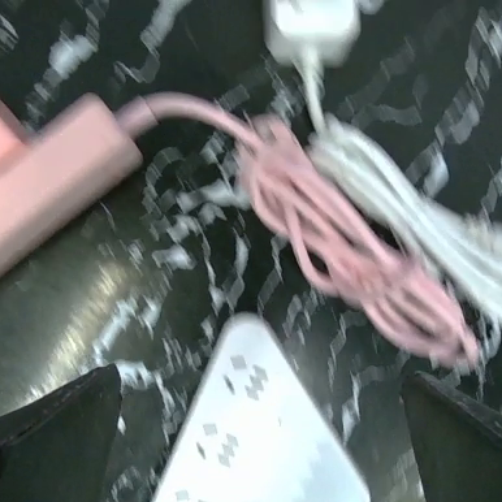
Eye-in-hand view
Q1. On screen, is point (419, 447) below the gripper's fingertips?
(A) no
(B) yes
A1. B

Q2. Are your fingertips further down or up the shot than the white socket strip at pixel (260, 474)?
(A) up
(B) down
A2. A

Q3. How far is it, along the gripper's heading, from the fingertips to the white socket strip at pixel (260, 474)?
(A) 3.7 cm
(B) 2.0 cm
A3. A

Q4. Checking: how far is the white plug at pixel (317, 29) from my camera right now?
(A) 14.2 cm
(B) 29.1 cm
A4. B

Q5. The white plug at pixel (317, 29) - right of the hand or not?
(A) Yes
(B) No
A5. A

